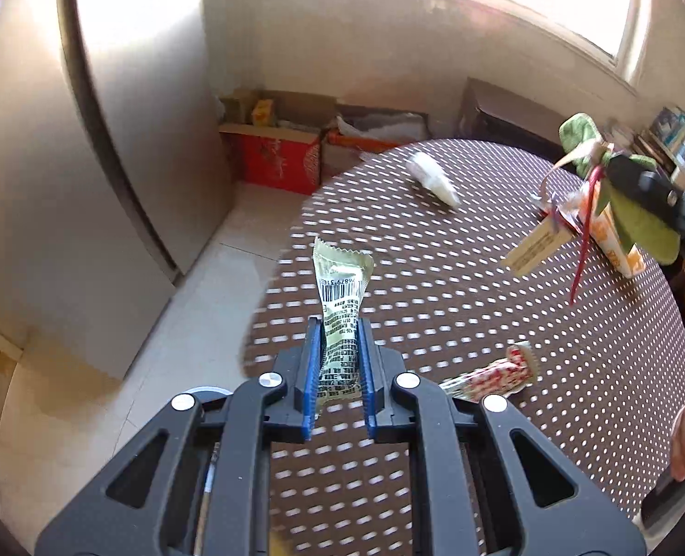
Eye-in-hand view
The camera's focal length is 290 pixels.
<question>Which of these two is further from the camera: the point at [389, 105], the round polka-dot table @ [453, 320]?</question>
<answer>The point at [389, 105].</answer>
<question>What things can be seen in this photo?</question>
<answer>A gripper holding a small packet, a patterned round table with other wrapped items on it, a metallic fridge, boxes on the floor and part of a window.</answer>
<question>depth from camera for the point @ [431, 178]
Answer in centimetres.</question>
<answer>Approximately 24.5 cm.</answer>
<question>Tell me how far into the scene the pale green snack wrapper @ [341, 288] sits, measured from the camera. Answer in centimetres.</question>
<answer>That's 12.9 cm.</answer>
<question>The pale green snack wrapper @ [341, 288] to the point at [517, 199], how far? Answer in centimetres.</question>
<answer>25.2 cm or so.</answer>
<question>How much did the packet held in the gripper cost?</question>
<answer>Can't tell from the photo.</answer>
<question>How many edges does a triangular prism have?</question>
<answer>Nine edges</answer>
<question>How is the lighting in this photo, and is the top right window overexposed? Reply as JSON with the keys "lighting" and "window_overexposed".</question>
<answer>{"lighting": "bright daylight", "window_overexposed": true}</answer>
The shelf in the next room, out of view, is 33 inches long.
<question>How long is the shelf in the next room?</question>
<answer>33 inches</answer>
